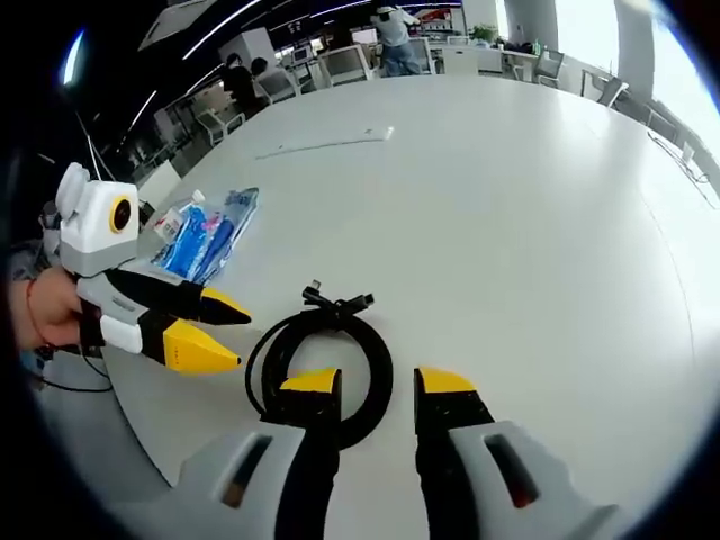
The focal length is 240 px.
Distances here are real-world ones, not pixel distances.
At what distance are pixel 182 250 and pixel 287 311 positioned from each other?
0.677 feet

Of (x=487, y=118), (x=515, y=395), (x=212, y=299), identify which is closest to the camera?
(x=515, y=395)

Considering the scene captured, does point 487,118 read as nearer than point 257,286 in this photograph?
No

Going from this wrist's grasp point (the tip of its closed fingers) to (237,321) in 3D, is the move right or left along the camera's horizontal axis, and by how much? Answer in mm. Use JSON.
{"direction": "left", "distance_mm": 115}

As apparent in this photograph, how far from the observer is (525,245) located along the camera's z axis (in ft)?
0.608

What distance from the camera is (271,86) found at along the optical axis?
6.835 feet

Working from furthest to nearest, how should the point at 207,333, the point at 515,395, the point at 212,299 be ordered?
the point at 207,333 → the point at 212,299 → the point at 515,395

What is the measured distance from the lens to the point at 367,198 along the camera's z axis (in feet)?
0.873

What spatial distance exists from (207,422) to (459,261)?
10.96 inches

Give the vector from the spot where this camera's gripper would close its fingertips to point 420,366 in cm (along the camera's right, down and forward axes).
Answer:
(2.1, 1.6, 2.3)

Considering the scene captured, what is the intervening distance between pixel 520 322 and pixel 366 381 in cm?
12.1

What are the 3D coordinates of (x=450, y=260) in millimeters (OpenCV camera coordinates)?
(65, -1, 195)

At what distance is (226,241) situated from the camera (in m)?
0.270

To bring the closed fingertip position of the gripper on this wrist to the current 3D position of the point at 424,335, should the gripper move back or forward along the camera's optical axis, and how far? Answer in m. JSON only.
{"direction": "forward", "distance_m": 0.035}

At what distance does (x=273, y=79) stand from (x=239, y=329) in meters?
3.052

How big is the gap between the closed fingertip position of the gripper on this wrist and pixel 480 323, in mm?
75

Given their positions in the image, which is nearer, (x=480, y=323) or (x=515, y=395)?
(x=515, y=395)

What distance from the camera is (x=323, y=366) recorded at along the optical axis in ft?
0.534

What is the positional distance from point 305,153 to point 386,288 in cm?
32.1

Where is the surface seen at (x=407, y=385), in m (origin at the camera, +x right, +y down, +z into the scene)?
(0.023, 0.083, 0.144)

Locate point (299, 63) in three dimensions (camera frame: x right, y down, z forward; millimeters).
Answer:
(-1074, -2897, 2431)

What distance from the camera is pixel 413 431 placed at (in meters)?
0.124

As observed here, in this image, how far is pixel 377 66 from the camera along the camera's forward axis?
2.035 m

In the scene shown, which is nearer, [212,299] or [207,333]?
[212,299]

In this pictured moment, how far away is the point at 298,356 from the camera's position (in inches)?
6.77

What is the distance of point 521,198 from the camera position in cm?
22.0

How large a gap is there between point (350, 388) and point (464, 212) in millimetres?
191
